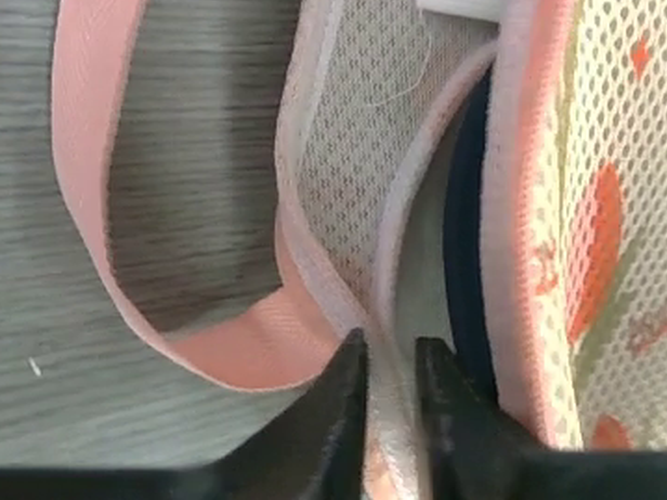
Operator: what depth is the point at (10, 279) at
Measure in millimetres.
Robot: Its depth is about 145 millimetres.
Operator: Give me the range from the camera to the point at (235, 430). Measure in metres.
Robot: It's about 0.174 metres away.
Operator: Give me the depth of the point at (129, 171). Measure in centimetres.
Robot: Its depth is about 15.1 centimetres.
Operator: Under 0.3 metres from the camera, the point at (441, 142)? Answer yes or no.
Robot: Yes.
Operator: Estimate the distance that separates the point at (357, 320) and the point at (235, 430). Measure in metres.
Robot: Around 0.048 metres.
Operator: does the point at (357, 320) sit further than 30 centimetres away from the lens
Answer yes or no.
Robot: No.
